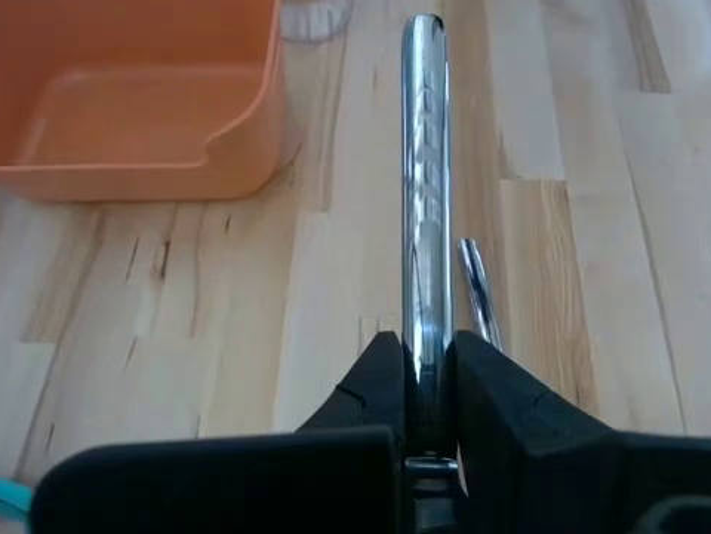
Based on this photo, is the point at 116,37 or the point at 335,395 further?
the point at 116,37

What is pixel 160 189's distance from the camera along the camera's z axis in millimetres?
299

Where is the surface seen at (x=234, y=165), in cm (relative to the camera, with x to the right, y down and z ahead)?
(-6.8, -5.8, 28.0)

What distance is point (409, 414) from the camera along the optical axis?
95 mm

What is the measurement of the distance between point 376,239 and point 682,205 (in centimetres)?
19.8

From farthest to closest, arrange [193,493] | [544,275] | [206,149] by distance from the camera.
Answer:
[544,275] → [206,149] → [193,493]

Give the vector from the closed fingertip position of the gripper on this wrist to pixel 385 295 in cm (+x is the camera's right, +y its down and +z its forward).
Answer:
(0.0, -0.3, 17.5)

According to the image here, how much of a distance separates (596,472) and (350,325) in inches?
9.22

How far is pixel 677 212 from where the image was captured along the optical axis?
292 mm

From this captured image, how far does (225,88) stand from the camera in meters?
0.361

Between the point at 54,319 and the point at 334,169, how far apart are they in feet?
0.631

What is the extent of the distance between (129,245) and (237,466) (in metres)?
0.308

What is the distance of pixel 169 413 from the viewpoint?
0.264m

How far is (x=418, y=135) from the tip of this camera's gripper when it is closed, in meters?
0.052

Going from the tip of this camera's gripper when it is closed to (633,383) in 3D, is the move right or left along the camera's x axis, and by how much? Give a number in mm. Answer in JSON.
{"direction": "right", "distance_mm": 134}

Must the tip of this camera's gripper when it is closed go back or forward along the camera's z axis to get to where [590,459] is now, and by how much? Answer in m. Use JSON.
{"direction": "back", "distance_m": 0.062}

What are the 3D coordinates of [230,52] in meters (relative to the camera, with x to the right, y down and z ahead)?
(-0.090, -0.155, 0.355)

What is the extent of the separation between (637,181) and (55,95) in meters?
0.416

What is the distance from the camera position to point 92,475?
0.119 feet

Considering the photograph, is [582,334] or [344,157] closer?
[582,334]

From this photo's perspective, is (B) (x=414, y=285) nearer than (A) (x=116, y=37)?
Yes

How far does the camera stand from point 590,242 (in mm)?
288

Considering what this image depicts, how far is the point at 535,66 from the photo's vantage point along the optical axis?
35.4cm

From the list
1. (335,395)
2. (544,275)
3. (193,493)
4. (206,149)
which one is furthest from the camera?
(544,275)

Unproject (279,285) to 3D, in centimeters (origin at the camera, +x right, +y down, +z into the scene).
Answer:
(-4.5, 1.1, 29.2)

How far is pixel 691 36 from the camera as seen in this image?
356 millimetres

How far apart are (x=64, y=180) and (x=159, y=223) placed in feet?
0.183
